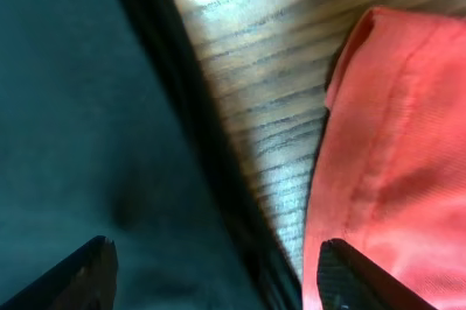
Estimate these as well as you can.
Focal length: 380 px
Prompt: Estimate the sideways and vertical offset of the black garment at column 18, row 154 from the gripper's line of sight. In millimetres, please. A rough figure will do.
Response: 66 millimeters to the left / 9 millimeters up

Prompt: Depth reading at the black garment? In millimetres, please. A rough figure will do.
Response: ~125 millimeters

